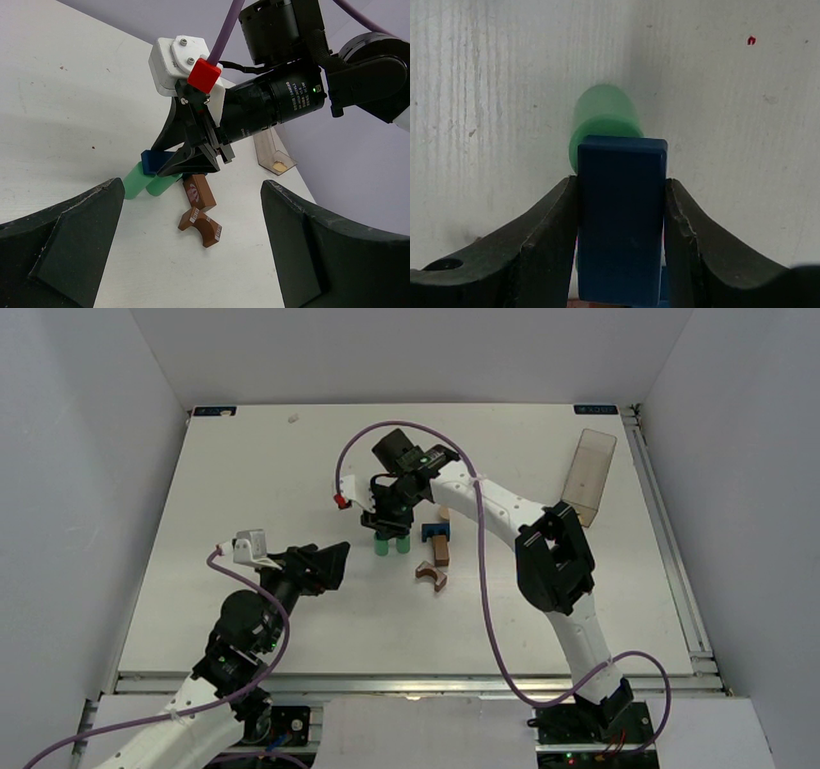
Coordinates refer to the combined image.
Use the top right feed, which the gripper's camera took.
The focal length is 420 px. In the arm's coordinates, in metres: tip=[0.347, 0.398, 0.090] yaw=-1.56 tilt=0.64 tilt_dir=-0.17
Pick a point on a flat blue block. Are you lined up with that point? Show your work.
Flat blue block: pixel (621, 198)
Where the gripper would land if lowered straight down: (621, 186)
Offset right in the picture ≈ -0.001 m
Offset up in the picture ≈ -0.001 m
Picture right, in the arm's axes = (cos(yaw), sin(yaw)) = (cos(-1.56), sin(-1.56)) = (0.011, -1.000)
Picture up, in the arm's axes = (-sin(yaw), cos(yaw)) = (1.000, 0.011)
Move = offset right * picture right + offset up * picture up = -0.001 * (0.011, -1.000) + (-0.001) * (1.000, 0.011) = (-0.001, 0.001) m
Goal = tip + move = (0.347, 0.398) + (-0.001, 0.001) = (0.346, 0.399) m
Distance to move = sqrt((-0.001)^2 + 0.001^2) = 0.001 m
Lined up (within 0.02 m)? 0.001 < 0.02, so yes
